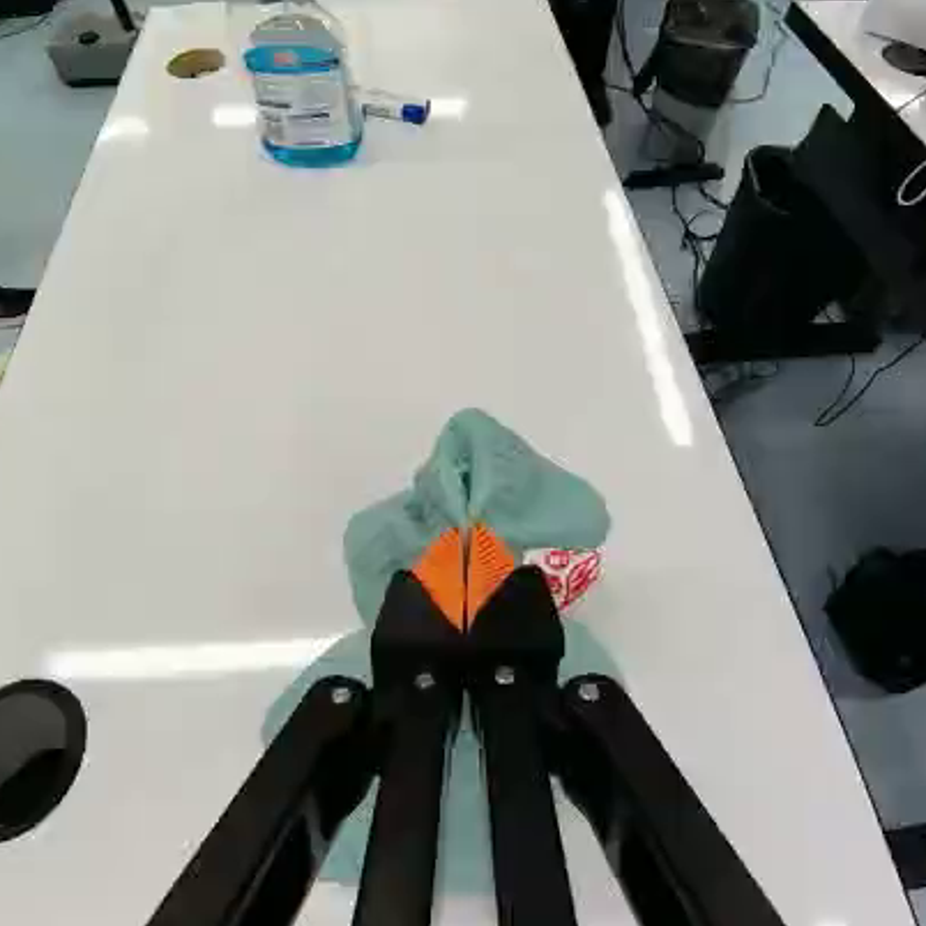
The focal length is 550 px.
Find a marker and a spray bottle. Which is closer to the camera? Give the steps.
Marker: at (397, 107), depth ≈ 66.4 cm
Spray bottle: at (305, 77), depth ≈ 53.9 cm
Comparison: 53.9 < 66.4
Closer to the camera: spray bottle
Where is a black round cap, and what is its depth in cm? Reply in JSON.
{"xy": [10, 758], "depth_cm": 32.7}
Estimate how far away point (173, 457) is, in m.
0.432
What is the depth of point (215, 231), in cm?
56.6
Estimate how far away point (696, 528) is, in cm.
39.8
